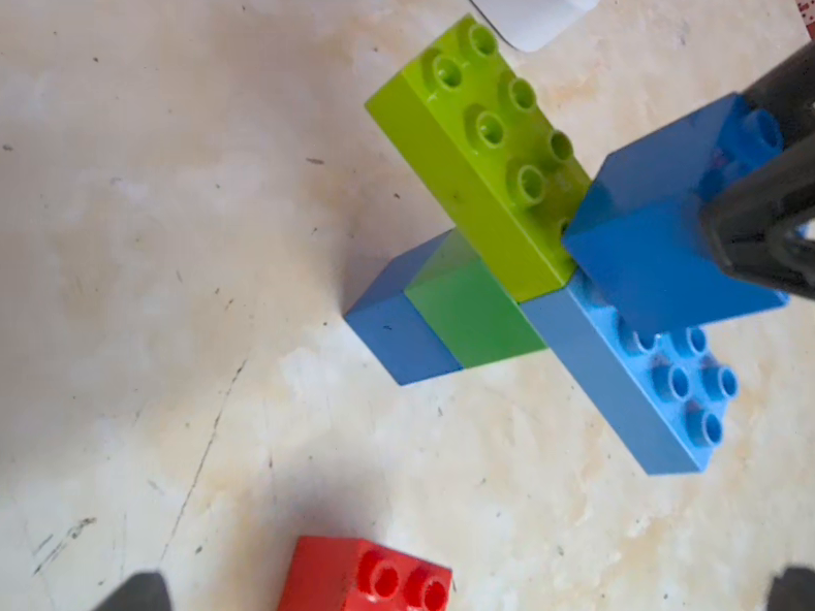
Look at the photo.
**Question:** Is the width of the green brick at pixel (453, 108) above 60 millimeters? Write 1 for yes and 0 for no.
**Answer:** 0

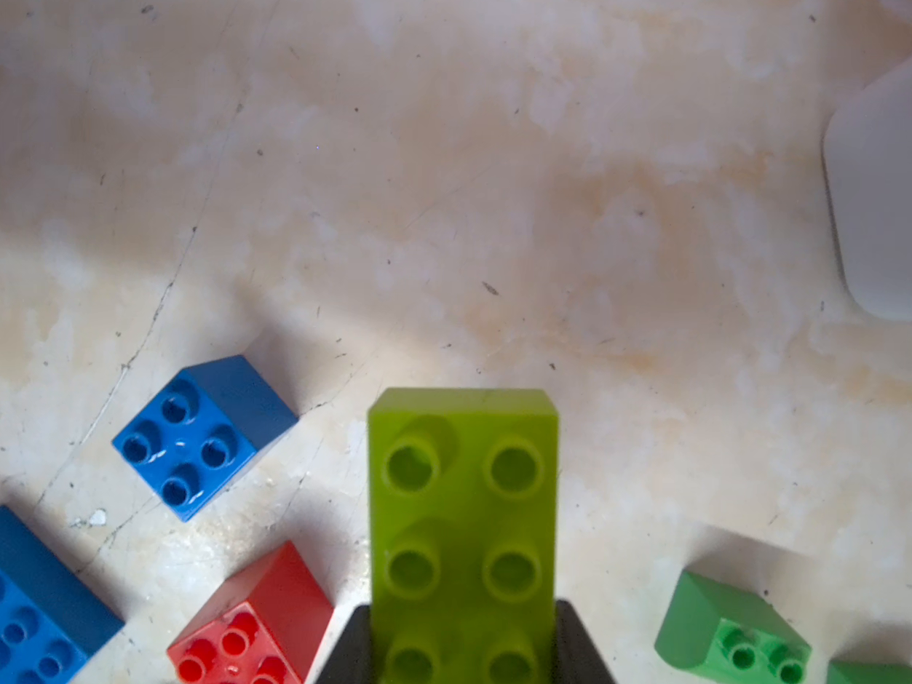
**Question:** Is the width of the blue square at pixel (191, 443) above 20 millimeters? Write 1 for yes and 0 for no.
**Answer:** 1

